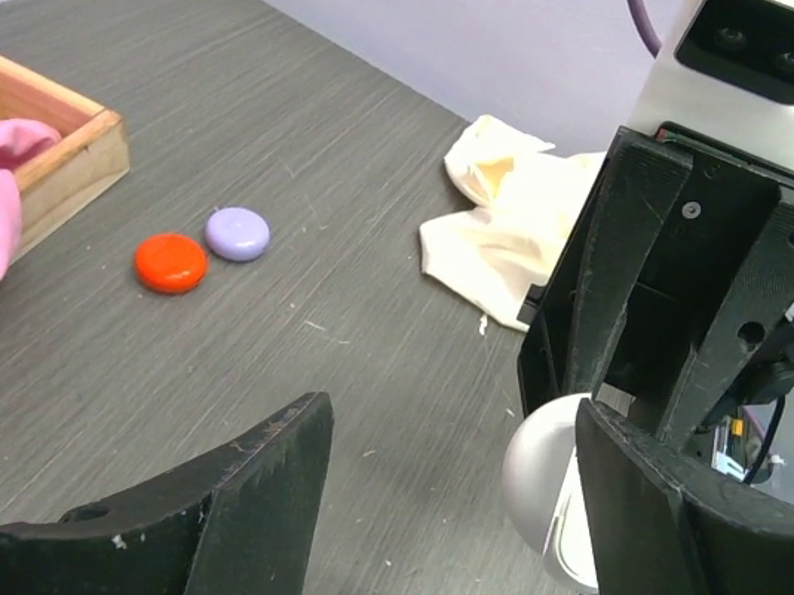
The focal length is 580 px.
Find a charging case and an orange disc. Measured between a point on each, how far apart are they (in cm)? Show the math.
Charging case: at (539, 472), depth ≈ 14.9 cm
Orange disc: at (169, 260), depth ≈ 42.1 cm
Gap in the image plane ≈ 24.9 cm
Depth gap = 42.1 - 14.9 = 27.2 cm
Distance = sqrt(gap in the image plane^2 + depth gap^2) = sqrt(24.9^2 + 27.2^2) = 36.9 cm
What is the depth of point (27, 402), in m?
0.352
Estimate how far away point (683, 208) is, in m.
0.188
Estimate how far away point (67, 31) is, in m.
0.556
